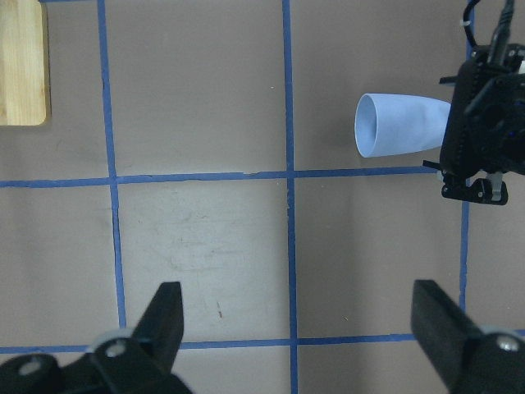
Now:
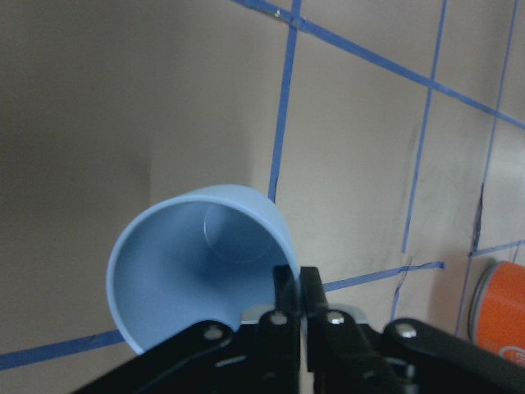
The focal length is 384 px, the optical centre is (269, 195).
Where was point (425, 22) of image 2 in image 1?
out of view
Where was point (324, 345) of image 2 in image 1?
on the gripper
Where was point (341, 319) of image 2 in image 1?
on the gripper
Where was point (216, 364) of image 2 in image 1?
on the gripper
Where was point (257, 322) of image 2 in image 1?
on the gripper
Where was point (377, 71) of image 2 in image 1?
out of view
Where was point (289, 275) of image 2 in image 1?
on the gripper
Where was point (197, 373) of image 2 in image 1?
on the gripper
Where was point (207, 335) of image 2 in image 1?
on the gripper
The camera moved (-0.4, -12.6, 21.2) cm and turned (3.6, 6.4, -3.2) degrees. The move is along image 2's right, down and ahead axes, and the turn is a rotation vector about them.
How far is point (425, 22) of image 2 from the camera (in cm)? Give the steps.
Same point in image 1: out of view, so can't triangulate
Estimated depth ≈ 41.4 cm
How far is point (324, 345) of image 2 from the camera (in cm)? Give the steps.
Same point in image 1: it moves with the camera, so can't triangulate
Estimated depth ≈ 10.3 cm
